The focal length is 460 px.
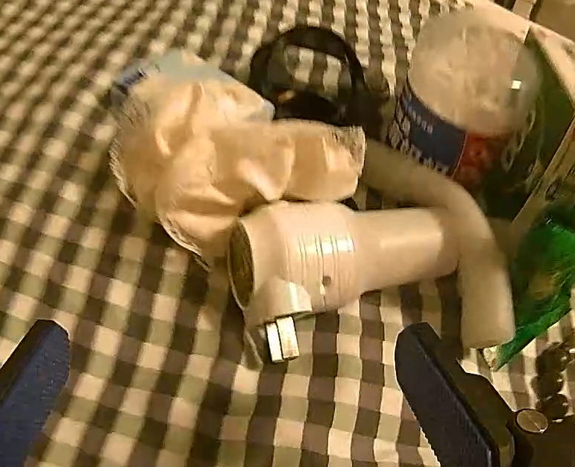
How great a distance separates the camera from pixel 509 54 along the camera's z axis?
0.611 feet

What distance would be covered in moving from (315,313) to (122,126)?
10.9 cm

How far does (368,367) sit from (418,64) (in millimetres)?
129

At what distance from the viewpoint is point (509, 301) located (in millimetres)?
172

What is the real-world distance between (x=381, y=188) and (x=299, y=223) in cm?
7.2

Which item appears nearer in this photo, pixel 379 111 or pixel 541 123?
pixel 541 123

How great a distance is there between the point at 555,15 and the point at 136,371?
1.782m

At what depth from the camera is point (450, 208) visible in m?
0.191

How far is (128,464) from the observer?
0.131m

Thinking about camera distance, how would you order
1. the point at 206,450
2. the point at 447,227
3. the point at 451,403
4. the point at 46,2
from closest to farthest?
the point at 451,403, the point at 206,450, the point at 447,227, the point at 46,2

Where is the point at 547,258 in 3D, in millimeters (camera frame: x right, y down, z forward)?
(106, 12, 165)

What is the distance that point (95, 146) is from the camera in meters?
0.209

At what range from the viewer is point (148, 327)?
16.4 centimetres

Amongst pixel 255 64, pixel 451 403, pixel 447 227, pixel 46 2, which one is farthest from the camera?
pixel 46 2

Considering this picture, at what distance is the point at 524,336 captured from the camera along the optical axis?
7.16 inches

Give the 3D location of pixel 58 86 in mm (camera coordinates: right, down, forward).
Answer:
(-128, -83, 228)

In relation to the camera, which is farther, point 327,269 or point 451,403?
point 327,269

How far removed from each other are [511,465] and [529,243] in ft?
0.408

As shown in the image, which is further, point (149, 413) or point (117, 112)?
point (117, 112)

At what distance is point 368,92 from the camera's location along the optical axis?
10.23 inches

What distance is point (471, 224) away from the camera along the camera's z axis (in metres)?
0.184

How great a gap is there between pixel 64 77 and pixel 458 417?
254 mm

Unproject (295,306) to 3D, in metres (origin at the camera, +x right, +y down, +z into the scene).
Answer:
(0.003, 0.024, 0.154)
